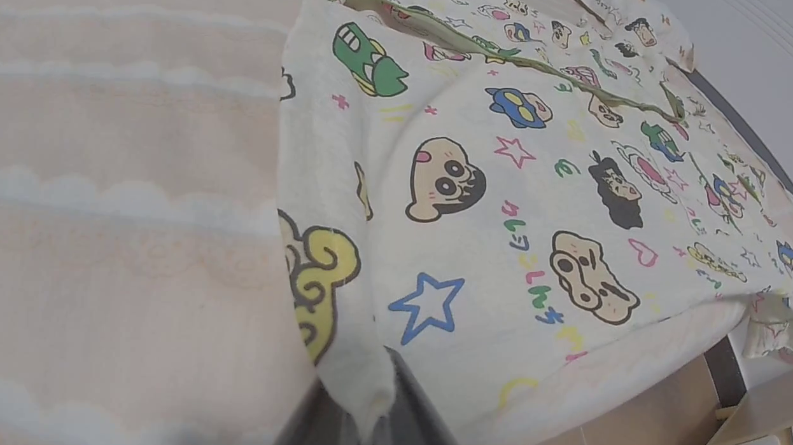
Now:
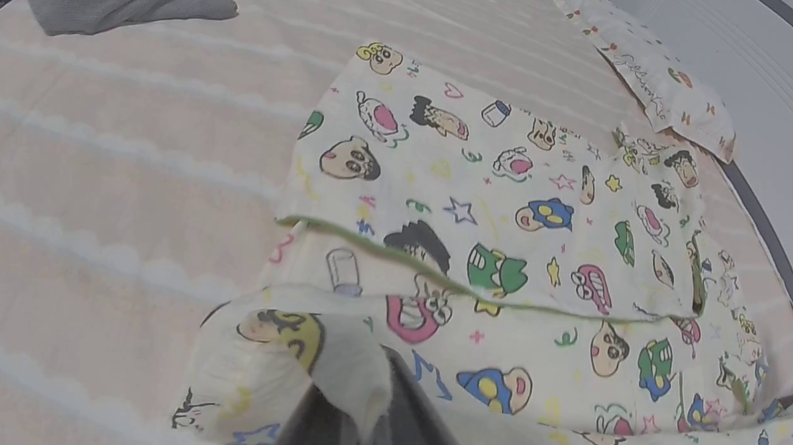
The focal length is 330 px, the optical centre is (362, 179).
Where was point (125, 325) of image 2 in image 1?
[146, 122]
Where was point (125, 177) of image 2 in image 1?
[137, 28]
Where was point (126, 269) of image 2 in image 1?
[145, 82]
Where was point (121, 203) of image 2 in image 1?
[134, 43]
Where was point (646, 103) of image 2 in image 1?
[604, 17]
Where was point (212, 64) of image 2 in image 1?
out of view
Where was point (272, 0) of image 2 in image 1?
out of view
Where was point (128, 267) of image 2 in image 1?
[148, 81]
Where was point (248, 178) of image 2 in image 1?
[262, 22]
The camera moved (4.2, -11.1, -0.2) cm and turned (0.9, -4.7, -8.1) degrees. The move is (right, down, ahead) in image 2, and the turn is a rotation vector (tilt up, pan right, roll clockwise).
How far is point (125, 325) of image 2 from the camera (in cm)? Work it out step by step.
Same point in image 1: (146, 122)
Lens distortion: too large to triangulate
Estimated depth ~ 13.9 cm
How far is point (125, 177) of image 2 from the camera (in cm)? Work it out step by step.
Same point in image 1: (137, 28)
Lens distortion: too large to triangulate
Estimated depth ~ 18.9 cm
